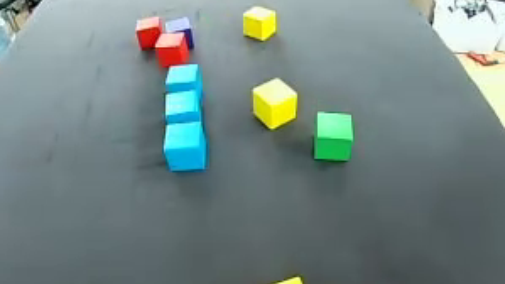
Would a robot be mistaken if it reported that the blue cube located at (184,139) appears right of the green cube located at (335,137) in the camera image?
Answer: yes
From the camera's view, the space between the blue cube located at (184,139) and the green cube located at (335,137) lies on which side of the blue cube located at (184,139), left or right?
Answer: right
